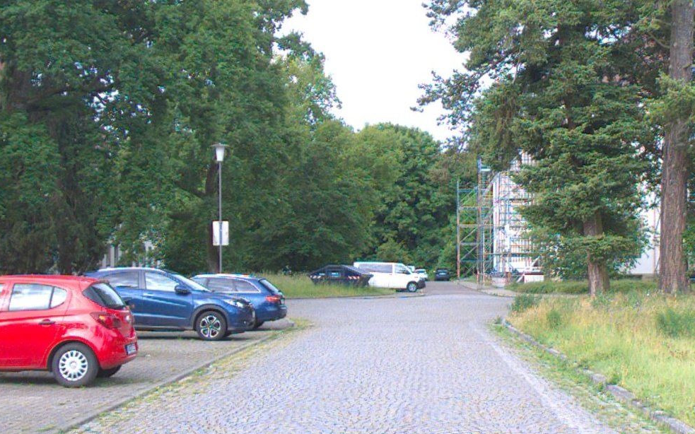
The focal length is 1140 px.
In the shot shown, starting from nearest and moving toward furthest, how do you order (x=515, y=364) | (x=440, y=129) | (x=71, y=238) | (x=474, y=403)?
1. (x=474, y=403)
2. (x=515, y=364)
3. (x=440, y=129)
4. (x=71, y=238)

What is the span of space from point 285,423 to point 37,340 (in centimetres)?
557

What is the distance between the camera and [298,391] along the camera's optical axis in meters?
14.6

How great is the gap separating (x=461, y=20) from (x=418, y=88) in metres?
3.75

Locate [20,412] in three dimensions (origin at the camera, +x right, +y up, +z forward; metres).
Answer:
(-3.82, -2.20, 13.69)

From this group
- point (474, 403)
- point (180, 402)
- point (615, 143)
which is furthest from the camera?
point (615, 143)

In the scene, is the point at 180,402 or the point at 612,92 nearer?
the point at 180,402

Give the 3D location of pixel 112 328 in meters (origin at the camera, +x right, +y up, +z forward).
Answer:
(-3.27, -1.49, 16.23)

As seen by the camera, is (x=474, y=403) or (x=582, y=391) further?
(x=582, y=391)

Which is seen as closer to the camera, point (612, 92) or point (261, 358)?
point (261, 358)

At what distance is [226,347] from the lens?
82.9ft

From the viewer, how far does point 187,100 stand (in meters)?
46.1

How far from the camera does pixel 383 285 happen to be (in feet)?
261

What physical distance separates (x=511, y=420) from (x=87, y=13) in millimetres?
34103

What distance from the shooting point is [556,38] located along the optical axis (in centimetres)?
3762

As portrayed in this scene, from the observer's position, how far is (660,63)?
40884 mm

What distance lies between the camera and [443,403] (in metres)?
13.3

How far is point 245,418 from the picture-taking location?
12.2 m

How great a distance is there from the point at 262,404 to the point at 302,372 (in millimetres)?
4070

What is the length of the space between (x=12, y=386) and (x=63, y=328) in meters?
1.35

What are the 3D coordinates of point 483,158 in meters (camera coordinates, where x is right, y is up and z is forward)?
(4.77, 1.94, 39.77)

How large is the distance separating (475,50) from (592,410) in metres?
27.4

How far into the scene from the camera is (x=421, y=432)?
35.7 ft
